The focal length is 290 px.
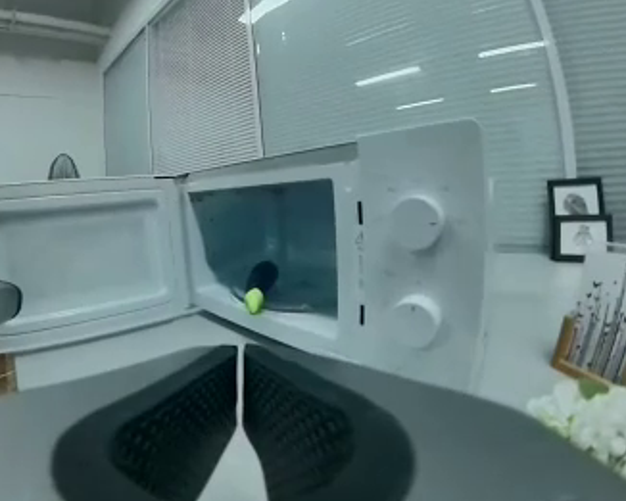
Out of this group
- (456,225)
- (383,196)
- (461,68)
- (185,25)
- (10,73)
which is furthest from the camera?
(10,73)

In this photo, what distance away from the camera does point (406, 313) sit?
0.749 ft

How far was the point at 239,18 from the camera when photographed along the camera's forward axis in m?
1.104

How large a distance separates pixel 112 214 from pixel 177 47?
1.662 metres

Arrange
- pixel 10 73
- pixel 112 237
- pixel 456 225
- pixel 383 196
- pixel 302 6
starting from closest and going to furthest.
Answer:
pixel 456 225 < pixel 383 196 < pixel 112 237 < pixel 302 6 < pixel 10 73

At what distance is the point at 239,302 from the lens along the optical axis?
0.444 metres

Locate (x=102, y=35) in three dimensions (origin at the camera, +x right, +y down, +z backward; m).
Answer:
(-1.969, -2.098, -1.854)

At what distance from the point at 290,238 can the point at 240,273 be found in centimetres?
13.2

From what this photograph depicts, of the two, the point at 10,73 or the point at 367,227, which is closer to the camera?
the point at 367,227

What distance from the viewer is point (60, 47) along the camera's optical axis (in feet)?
5.784

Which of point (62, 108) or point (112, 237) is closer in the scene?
point (112, 237)

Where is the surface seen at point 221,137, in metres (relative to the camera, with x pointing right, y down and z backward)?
(-0.444, -0.568, -1.328)

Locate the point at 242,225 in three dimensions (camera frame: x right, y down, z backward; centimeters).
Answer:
(-13.8, -4.8, -56.6)

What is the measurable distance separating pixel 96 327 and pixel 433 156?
48.0 cm

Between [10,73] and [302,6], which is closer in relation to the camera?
[302,6]

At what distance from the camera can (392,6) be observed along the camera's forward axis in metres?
0.778

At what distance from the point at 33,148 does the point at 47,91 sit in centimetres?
62.6

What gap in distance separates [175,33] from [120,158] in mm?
1247

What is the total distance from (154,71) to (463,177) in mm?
2172

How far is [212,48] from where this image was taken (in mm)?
1238

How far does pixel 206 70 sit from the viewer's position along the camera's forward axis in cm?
129.5

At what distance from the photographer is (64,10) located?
1539 mm

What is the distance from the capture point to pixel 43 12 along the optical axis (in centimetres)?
138.5
